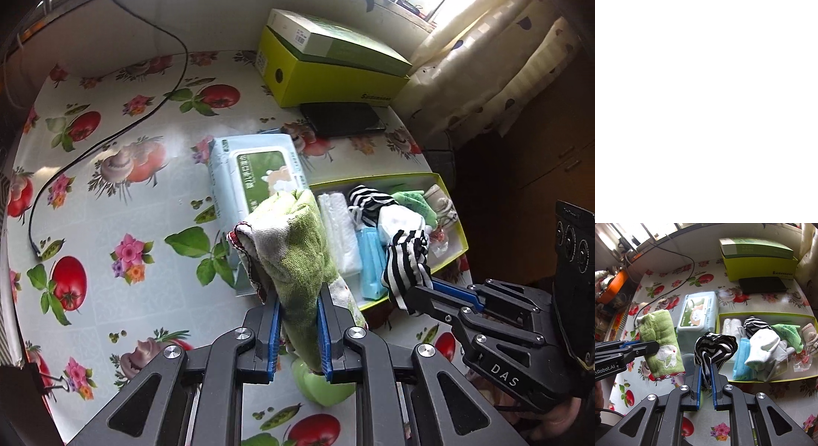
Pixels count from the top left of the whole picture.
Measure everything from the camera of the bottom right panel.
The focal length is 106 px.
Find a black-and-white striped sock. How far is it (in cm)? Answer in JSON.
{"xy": [715, 346], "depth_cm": 12.2}
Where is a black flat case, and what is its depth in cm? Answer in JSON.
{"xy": [763, 285], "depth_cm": 27.3}
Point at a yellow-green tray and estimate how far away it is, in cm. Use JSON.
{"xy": [770, 315], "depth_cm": 21.5}
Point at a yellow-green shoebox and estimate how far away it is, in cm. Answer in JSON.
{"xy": [759, 264], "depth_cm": 24.1}
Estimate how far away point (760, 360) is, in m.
0.15
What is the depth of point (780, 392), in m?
0.17
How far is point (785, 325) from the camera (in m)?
0.19
